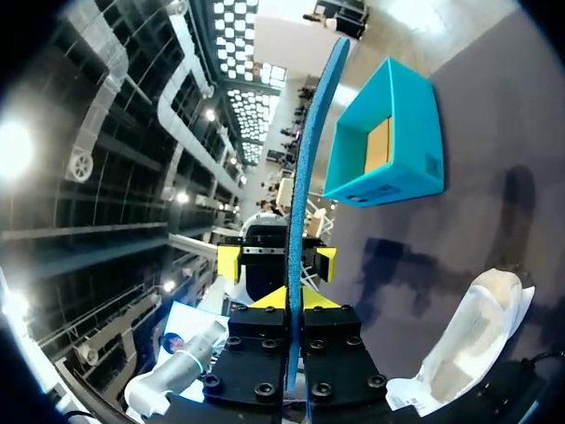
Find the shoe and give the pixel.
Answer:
(469, 344)

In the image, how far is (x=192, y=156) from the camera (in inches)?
241.79

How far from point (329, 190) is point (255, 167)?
23.861 ft

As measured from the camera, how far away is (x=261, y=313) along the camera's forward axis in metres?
0.079

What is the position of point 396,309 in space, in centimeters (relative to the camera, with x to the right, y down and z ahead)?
(24.2, 21.1, 33.2)

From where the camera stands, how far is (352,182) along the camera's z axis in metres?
0.405

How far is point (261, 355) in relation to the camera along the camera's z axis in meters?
0.061

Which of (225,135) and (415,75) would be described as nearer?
(415,75)

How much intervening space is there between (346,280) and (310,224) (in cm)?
166.5

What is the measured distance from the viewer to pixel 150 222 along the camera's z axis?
16.535 ft

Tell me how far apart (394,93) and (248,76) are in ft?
22.925

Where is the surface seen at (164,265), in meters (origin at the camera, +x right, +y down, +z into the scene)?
(-4.085, 1.789, 5.711)

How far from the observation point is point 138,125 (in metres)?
3.615

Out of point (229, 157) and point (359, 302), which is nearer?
point (359, 302)

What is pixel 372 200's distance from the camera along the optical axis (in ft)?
1.628

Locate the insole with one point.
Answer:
[310, 164]

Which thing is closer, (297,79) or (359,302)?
(359,302)

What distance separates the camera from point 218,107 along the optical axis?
649.0cm

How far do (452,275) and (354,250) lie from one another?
0.389 meters
